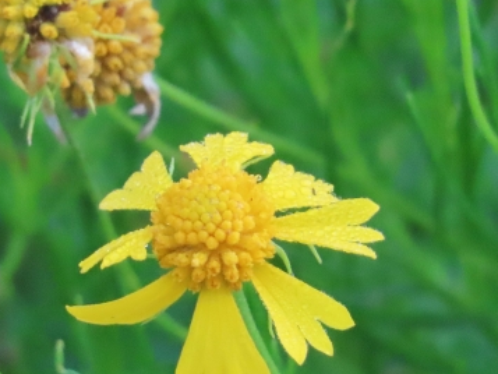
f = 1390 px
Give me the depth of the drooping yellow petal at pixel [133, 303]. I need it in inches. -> The drooping yellow petal at pixel [133, 303] sits about 4.5 inches away.
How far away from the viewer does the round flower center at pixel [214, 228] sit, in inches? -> Its depth is about 4.5 inches.
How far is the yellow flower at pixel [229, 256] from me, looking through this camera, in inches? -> Depth: 4.4 inches.
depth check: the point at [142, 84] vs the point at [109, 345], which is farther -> I'd go with the point at [109, 345].
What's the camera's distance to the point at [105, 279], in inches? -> Roughly 6.7 inches.
